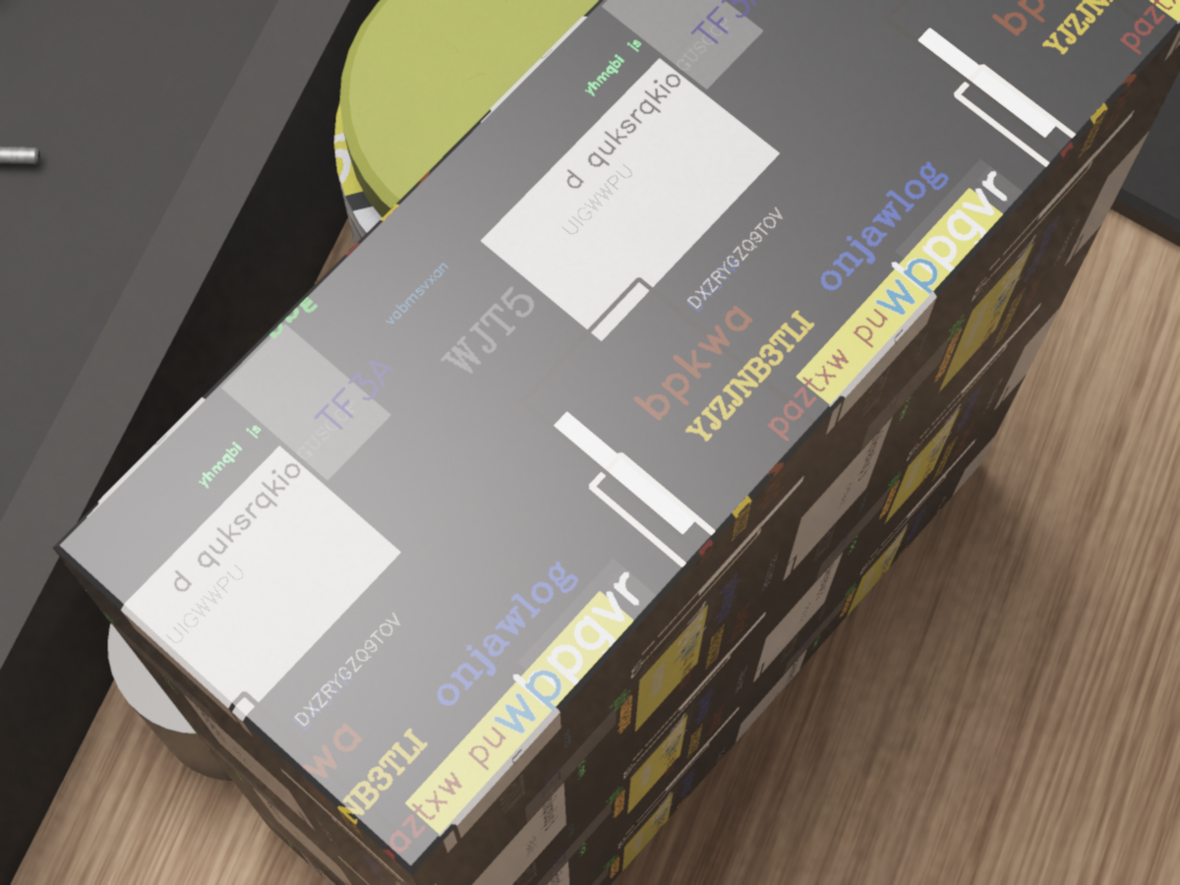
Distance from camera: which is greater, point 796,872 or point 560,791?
Point 796,872.
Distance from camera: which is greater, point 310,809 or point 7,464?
Point 7,464.
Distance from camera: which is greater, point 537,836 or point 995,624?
Point 995,624.
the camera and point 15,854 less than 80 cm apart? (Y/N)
Y.
